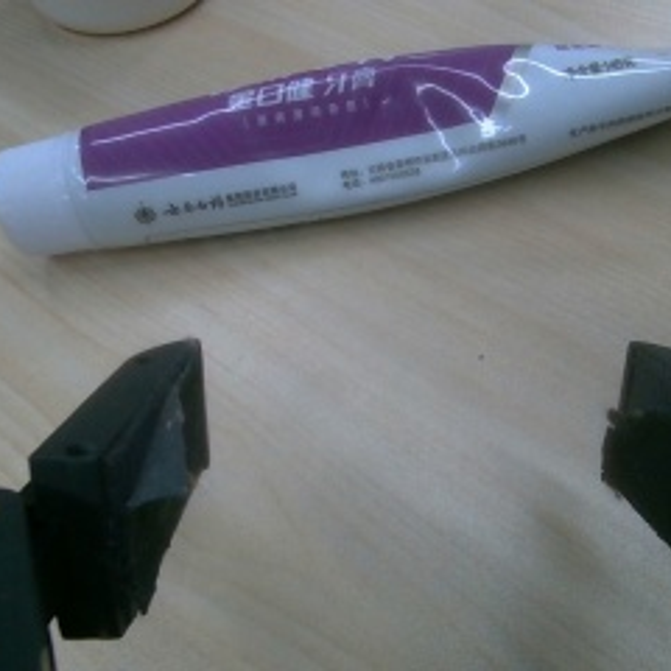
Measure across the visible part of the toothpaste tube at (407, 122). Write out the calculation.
True size ≈ 3.5 cm
Endpoints: (394, 57), (422, 197)
Size in pixels = √((422 − 394)² + (197 − 57)²) = 143 px
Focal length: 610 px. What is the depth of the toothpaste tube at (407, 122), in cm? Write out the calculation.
Distance = focal length × true size / size in pixels = 610 × 3.5 / 143 = 14.9 cm
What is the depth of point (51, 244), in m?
0.149
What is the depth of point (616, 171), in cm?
16.5
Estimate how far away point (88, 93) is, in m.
0.199
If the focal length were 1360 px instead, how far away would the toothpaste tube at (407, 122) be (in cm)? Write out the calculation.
Distance = focal length × true size / size in pixels = 1360 × 3.5 / 143 = 33.3 cm
